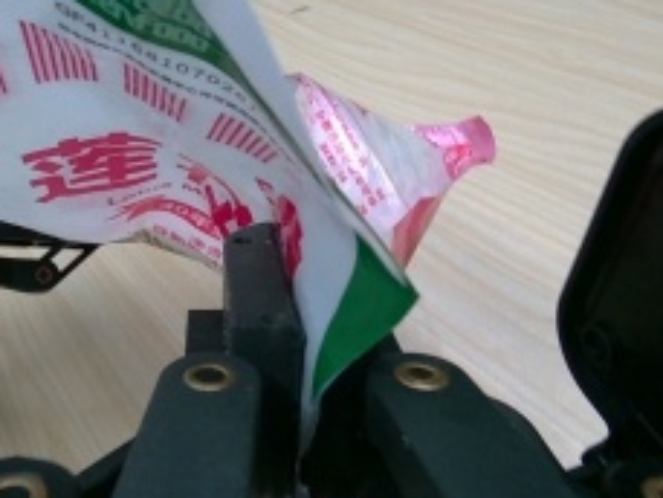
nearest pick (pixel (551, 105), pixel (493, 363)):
pixel (493, 363)
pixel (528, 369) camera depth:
26 centimeters
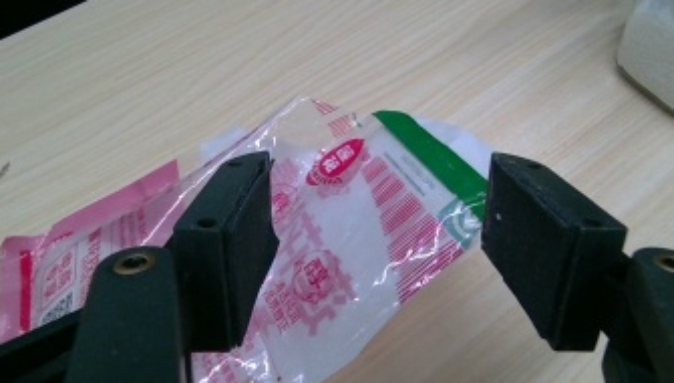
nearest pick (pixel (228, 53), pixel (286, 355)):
pixel (286, 355)
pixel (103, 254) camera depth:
19 centimeters
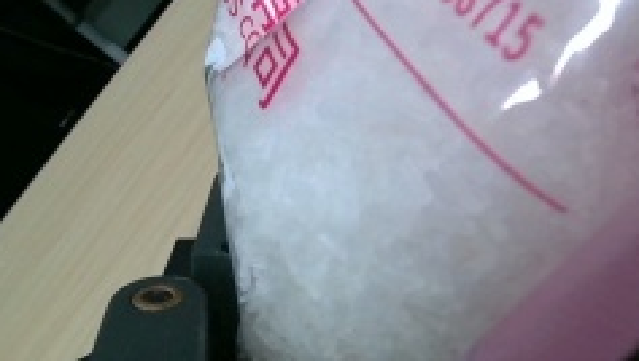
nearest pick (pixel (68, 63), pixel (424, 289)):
pixel (424, 289)
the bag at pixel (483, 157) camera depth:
6 centimeters
